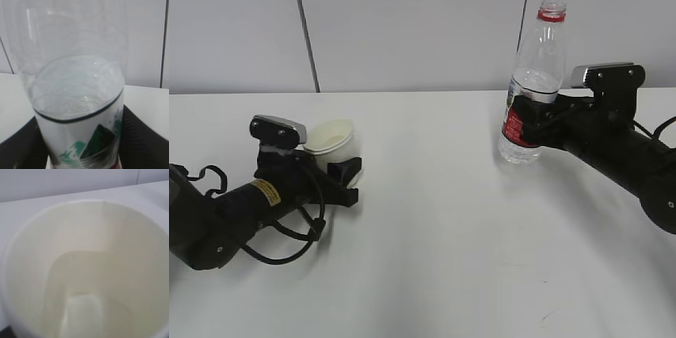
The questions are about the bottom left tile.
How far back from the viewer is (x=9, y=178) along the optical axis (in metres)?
0.281

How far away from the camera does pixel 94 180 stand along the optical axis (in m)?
0.359

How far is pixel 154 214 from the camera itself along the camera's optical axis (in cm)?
29.6

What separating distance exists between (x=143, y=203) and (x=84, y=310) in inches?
9.51

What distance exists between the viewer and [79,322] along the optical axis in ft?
0.480

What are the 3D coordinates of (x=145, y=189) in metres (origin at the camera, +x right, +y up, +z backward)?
(0.130, 0.136, -0.388)

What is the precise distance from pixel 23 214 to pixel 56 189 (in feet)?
0.310

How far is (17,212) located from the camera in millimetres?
266

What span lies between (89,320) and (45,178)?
0.246 metres

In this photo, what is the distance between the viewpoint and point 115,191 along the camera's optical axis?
36.6 centimetres

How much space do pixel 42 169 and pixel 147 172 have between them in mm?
249

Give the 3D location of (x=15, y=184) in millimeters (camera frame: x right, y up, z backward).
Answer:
(-105, 106, -290)

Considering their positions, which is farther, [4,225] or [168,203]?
[168,203]

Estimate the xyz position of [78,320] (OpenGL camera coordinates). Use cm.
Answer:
(-0.4, -5.2, -14.7)

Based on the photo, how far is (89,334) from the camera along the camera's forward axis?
0.141 m

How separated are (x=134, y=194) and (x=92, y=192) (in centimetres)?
8.1

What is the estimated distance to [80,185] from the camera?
35.0 centimetres

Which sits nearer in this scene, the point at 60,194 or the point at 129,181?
the point at 60,194

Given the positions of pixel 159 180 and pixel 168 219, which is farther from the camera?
pixel 159 180

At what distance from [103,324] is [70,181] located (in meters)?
0.266

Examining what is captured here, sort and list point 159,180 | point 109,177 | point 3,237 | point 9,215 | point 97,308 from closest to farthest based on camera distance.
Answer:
point 97,308 < point 3,237 < point 9,215 < point 109,177 < point 159,180

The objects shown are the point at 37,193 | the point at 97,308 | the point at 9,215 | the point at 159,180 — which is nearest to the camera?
the point at 97,308

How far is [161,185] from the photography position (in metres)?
0.418
